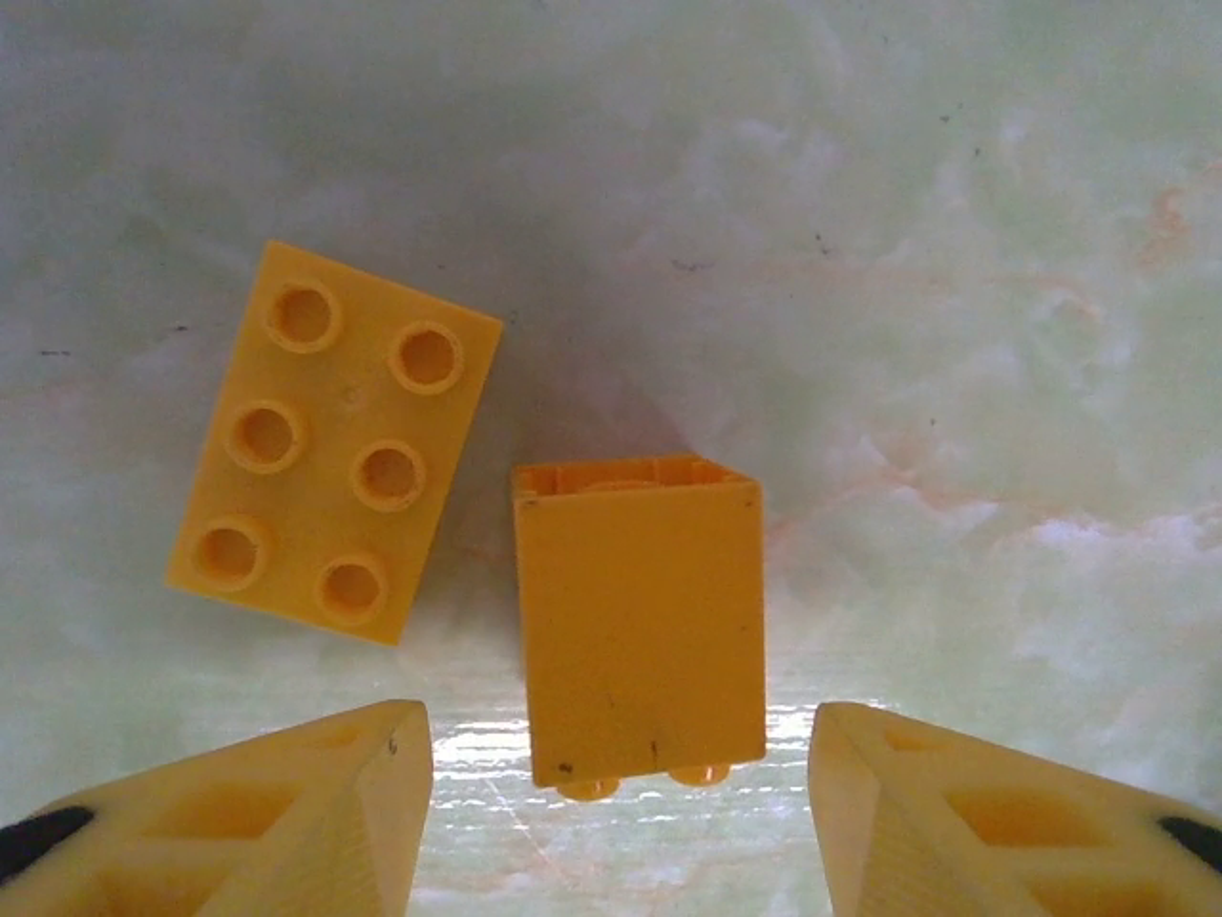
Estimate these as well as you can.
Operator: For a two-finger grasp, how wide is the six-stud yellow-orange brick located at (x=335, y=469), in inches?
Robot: 1.3 in
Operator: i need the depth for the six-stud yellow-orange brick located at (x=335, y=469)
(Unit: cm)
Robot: 9.8 cm
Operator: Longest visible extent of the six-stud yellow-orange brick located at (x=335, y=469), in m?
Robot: 0.046 m
